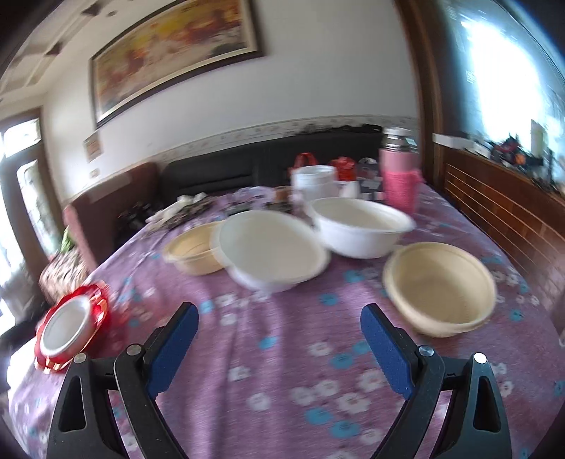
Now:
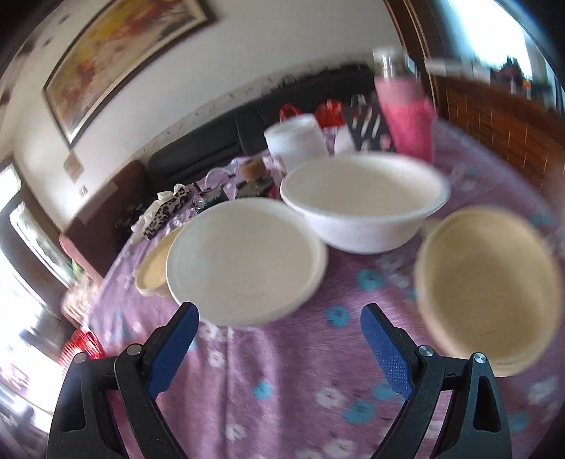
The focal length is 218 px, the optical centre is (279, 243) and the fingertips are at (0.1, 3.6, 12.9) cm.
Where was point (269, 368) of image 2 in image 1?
[275, 326]
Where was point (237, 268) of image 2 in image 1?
[264, 253]
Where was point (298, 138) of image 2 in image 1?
[318, 180]
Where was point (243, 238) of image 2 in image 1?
[271, 236]
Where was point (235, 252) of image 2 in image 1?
[264, 243]
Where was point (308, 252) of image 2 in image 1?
[314, 254]
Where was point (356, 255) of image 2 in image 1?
[348, 258]
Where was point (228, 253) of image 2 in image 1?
[259, 242]
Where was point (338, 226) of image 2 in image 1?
[343, 232]
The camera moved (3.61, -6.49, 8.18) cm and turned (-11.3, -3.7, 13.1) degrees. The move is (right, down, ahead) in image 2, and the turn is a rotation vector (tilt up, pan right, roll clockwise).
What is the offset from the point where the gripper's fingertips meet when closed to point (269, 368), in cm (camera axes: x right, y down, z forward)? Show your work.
Match in image 1: (275, 326)
Lens distortion: too large to triangulate
Depth ≈ 16.9 cm
Right of the camera ≈ -0.8 cm
Down from the camera ≈ 11.0 cm
From the fingertips = (right, down, depth) − fingertips = (-0.8, 11.0, 16.9) − (0.1, 3.6, 12.9) = (-0.9, 7.4, 4.0) cm
Between the fingers? no
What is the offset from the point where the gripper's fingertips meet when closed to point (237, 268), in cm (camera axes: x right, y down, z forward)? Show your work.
Match in image 1: (264, 253)
Lens distortion: small
With the camera's turn undone = (264, 253) rotated by (11.3, 3.7, -13.1) degrees = (276, 212)
Parallax in y = 212 − 268 = -56 px
Pixels from centre = 212 − 243 = -31 px
Depth = (focal length × move down − pixels from centre × move ahead) ÷ parallax = (218 × (-6.49) − (-31) × 8.18) ÷ (-56) = (-1414.82 − (-253.58)) ÷ (-56) = -1161.24 ÷ (-56) = 20.7 cm
Right of the camera = (x − centre x) × depth ÷ focal length = (237 − 279) × 20.7 ÷ 218 = -4.0 cm
Down from the camera = (y − centre y) × depth ÷ focal length = (268 − 243) × 20.7 ÷ 218 = 2.4 cm
From the fingertips = (right, down, depth) − fingertips = (-4.0, 2.4, 20.7) − (0.1, 3.6, 12.9) = (-4.1, -1.2, 7.8) cm
Between the fingers? no
